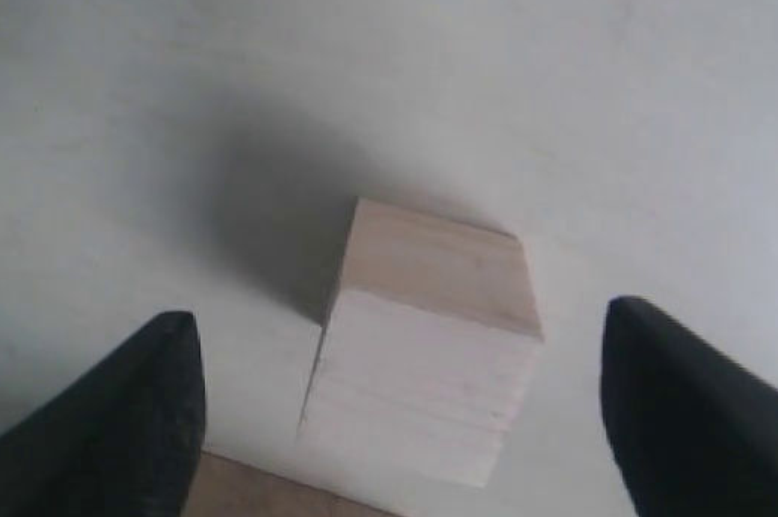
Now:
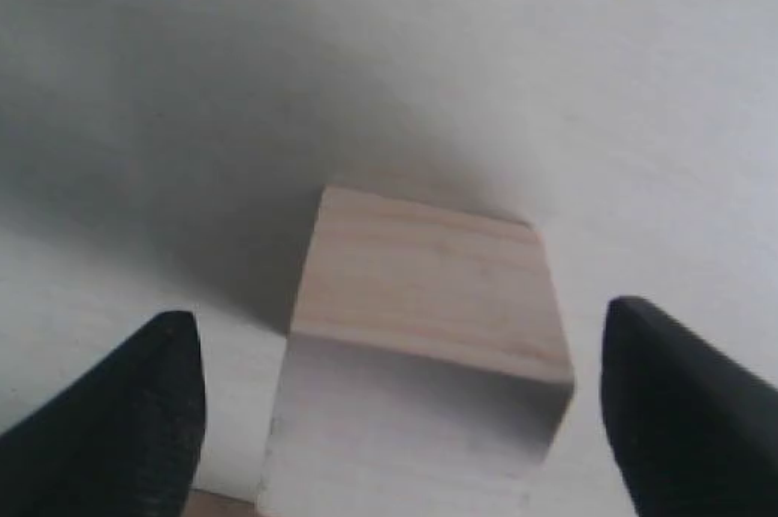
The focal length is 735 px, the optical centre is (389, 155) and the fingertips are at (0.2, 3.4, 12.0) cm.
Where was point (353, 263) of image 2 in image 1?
[382, 251]
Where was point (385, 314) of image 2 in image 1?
[407, 284]
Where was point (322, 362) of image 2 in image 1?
[362, 313]
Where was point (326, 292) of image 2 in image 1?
[364, 267]
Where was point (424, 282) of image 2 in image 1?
[434, 267]
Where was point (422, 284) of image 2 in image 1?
[433, 268]
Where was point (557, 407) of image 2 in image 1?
[532, 354]
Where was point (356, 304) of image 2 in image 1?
[386, 276]
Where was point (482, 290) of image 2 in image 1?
[477, 276]
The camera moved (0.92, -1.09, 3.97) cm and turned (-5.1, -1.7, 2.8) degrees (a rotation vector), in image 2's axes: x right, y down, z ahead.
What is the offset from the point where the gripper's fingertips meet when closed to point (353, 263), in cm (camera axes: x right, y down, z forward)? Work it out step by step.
Match in image 1: (382, 251)
Lens distortion: small
Corrected for the turn = (382, 251) rotated by (5.1, 1.7, -2.8) degrees = (407, 185)
Shift in y = 185 - 263 = -78 px
Pixels from centre = 185 - 155 = 30 px
Depth = (focal length * move down - pixels from centre * move ahead) / shift = (735 * (-1.09) - 30 * 3.97) / (-78) = (-801.15 - 119.1) / (-78) = -920.25 / (-78) = 11.8 cm
Right of the camera = (x - centre x) * depth / focal length = (353 - 389) * 11.8 / 735 = -0.6 cm
Down from the camera = (y - centre y) * depth / focal length = (263 - 155) * 11.8 / 735 = 1.7 cm
Offset = (right, down, depth) - fingertips = (-0.6, 1.7, 11.8) - (0.2, 3.4, 12.0) = (-0.8, -1.7, -0.2) cm
Between the fingers? maybe
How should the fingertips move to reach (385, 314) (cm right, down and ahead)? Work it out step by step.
Match in image 1: (407, 284)
Lens distortion: small
Corrected for the turn = (407, 284) rotated by (5.1, 1.7, -2.8) degrees = (433, 216)
Shift in y = 216 - 314 = -98 px
Pixels from centre = 216 - 155 = 61 px
Depth = (focal length * move down - pixels from centre * move ahead) / shift = (735 * (-1.09) - 61 * 3.97) / (-98) = (-801.15 - 242.17) / (-98) = -1043.32 / (-98) = 10.6 cm
Right of the camera = (x - centre x) * depth / focal length = (385 - 389) * 10.6 / 735 = -0.1 cm
Down from the camera = (y - centre y) * depth / focal length = (314 - 155) * 10.6 / 735 = 2.3 cm
Offset = (right, down, depth) - fingertips = (-0.1, 2.3, 10.6) - (0.2, 3.4, 12.0) = (-0.3, -1.1, -1.4) cm
Between the fingers? maybe
